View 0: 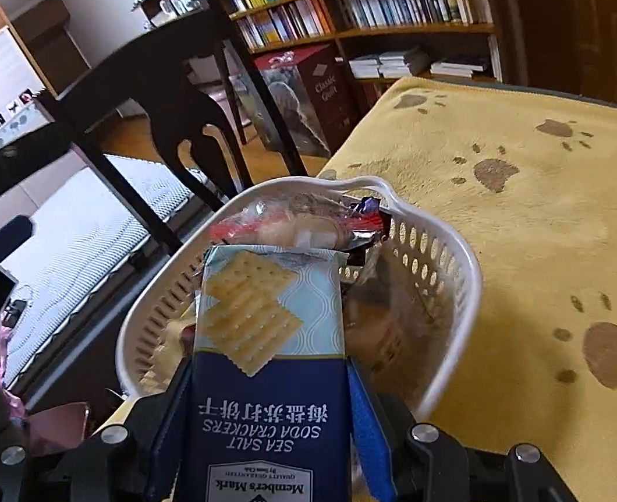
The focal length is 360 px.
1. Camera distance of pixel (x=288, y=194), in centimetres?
Approx. 22.7 cm.
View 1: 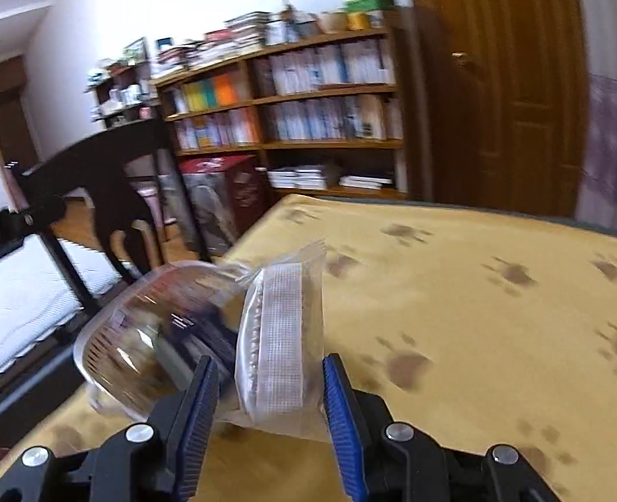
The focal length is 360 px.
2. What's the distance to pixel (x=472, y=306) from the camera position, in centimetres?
Approx. 34.3 cm.
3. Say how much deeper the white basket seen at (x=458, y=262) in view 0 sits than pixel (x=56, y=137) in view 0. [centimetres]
Approx. 3.9 cm.
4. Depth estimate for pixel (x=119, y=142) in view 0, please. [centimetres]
Approx. 369.7 cm.
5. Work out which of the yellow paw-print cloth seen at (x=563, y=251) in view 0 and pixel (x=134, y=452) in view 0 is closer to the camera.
Pixel (x=134, y=452) in view 0.
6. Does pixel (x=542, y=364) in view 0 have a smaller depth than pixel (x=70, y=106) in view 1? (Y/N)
Y.
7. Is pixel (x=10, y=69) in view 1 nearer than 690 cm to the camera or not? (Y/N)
Y.
